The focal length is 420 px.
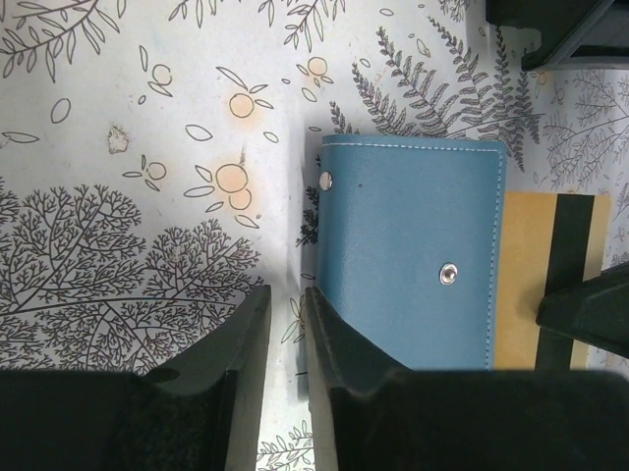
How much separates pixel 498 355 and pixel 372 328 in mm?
63

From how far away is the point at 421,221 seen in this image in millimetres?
159

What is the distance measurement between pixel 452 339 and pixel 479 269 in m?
0.030

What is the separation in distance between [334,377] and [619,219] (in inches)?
11.96

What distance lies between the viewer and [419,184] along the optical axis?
0.156 metres

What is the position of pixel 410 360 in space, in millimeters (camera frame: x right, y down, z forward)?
(37, 48, 163)

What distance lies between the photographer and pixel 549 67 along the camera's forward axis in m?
0.180

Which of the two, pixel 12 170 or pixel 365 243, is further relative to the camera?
pixel 365 243

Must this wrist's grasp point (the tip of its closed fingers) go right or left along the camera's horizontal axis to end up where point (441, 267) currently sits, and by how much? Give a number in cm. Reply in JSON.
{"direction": "right", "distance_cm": 5.8}

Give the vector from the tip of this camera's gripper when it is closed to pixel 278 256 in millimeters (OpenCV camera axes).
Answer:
(-3, -13, 3)

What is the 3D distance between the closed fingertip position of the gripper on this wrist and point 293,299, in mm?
10

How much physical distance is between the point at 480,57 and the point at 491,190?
0.071m

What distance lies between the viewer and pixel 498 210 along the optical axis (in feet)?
0.562

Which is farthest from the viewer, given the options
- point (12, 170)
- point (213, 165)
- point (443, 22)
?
point (443, 22)

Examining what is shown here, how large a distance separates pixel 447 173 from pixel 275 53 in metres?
0.076

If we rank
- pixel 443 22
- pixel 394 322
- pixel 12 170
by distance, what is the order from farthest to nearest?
pixel 443 22 → pixel 394 322 → pixel 12 170

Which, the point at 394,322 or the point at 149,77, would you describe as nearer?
the point at 149,77

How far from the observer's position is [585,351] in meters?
0.176

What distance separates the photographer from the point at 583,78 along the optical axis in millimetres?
248

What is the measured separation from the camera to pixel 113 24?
115mm

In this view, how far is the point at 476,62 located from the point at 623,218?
0.181 metres

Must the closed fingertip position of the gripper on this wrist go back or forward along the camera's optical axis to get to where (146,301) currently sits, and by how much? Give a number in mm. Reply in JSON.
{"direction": "back", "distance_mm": 20}

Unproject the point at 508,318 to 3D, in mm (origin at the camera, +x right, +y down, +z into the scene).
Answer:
(80, 34, 178)

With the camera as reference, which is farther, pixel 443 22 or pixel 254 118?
pixel 443 22

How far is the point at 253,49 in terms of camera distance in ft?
0.452

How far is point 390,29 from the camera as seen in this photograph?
0.551ft

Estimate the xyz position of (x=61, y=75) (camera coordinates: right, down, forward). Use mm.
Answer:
(-68, -43, 109)
